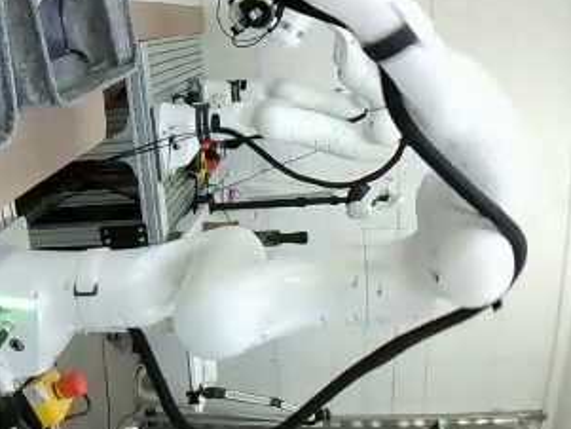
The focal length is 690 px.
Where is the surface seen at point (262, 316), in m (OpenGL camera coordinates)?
(-0.026, -0.122, -0.826)

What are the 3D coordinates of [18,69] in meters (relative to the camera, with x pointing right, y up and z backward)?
(-0.266, 0.151, -0.649)

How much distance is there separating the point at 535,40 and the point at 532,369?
1.95 metres

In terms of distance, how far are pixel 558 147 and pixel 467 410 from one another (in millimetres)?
1737

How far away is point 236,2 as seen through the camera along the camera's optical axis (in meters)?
1.82

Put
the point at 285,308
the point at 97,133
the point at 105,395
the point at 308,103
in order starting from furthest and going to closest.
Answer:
the point at 105,395, the point at 308,103, the point at 97,133, the point at 285,308

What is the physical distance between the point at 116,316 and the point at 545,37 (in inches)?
125.81

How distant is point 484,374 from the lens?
13.370 ft

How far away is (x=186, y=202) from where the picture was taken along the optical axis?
7.824 ft

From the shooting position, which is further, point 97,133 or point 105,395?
point 105,395

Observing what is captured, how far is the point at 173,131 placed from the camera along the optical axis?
2037 millimetres

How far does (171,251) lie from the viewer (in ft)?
2.96

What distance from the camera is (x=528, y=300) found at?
3.87 metres

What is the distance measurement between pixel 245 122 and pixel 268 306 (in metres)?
1.28

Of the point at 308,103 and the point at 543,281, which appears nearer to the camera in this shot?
the point at 308,103

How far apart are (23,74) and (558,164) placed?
343.2cm

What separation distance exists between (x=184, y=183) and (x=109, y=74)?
1.49 m

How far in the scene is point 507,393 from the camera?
13.464 ft

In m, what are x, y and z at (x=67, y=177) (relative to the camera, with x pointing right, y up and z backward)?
(-0.738, 0.133, -2.261)

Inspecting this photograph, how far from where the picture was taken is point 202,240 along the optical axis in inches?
35.87

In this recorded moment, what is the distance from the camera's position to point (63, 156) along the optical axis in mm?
882

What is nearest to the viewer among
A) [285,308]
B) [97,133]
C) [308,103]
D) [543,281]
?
[285,308]
